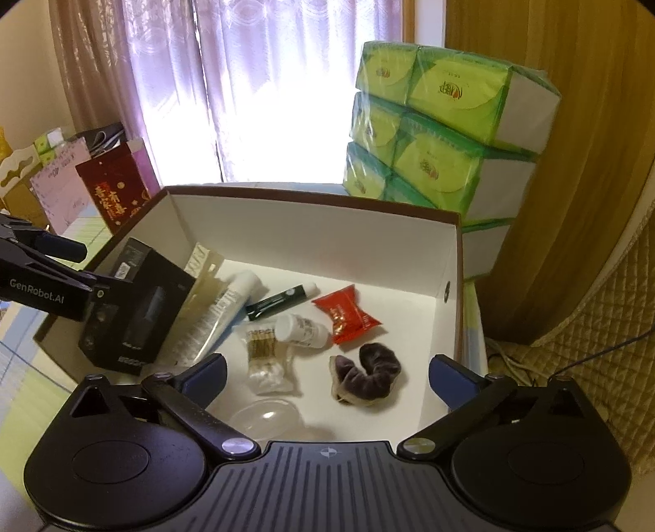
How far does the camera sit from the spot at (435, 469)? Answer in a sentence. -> Judging by eye, the spot at (435, 469) is 4.7 cm from the camera.
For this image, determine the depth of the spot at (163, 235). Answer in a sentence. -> The estimated depth of the spot at (163, 235) from the camera is 34.7 cm.
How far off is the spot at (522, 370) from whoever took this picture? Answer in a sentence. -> The z-distance from the camera to the spot at (522, 370) is 56.4 cm.
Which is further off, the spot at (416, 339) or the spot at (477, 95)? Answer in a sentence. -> Of the spot at (416, 339) and the spot at (477, 95), the more remote from the camera is the spot at (416, 339).
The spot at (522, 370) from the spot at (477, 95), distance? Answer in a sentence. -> The segment joining the spot at (522, 370) and the spot at (477, 95) has a length of 60.0 cm.
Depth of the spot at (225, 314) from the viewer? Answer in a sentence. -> Measured from the camera, the spot at (225, 314) is 31.4 cm away.
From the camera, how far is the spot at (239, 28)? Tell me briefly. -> The depth of the spot at (239, 28) is 93.8 cm.
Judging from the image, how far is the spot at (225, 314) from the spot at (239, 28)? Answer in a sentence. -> The spot at (239, 28) lies at a distance from the spot at (225, 314) of about 121.5 cm.
